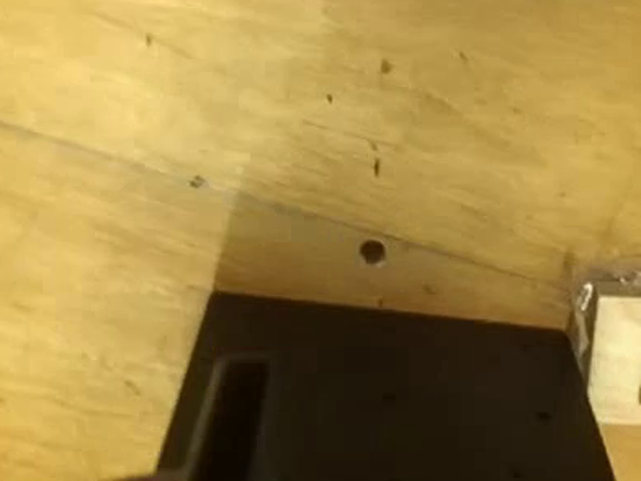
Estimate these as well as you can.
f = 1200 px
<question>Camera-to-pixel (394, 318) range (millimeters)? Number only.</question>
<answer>450</answer>
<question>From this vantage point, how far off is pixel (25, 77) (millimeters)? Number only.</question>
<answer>428</answer>
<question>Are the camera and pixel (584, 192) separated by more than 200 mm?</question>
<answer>Yep.</answer>
